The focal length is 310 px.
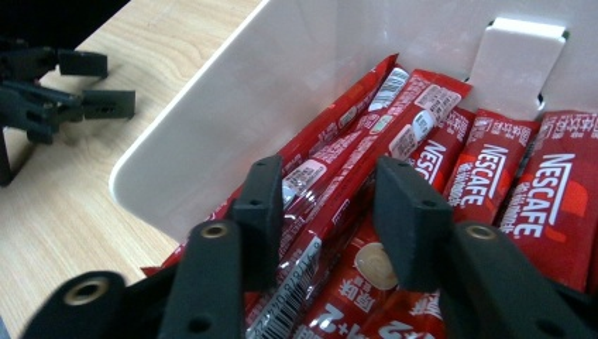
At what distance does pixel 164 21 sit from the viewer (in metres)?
0.350

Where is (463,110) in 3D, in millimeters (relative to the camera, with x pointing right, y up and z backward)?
(77, 28, -141)

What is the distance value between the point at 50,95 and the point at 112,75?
0.115m

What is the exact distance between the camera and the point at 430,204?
71 millimetres

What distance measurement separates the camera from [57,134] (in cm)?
29.4

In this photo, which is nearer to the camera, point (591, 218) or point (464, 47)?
point (591, 218)

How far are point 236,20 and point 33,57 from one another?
0.179 metres

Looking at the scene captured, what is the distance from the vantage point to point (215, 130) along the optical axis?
0.100 metres

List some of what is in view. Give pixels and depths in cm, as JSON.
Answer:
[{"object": "white drawer-like tray", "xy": [233, 106], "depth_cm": 10.2}]

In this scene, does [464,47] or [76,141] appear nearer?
[464,47]

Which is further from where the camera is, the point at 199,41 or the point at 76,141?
the point at 199,41

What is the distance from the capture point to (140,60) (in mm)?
327

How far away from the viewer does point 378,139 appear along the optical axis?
10.4 centimetres

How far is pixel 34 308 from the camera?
0.661 feet

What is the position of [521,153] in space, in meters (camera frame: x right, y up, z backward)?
(0.090, 0.007, -0.123)

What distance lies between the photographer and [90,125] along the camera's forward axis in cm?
28.8

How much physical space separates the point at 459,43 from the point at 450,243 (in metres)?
0.099
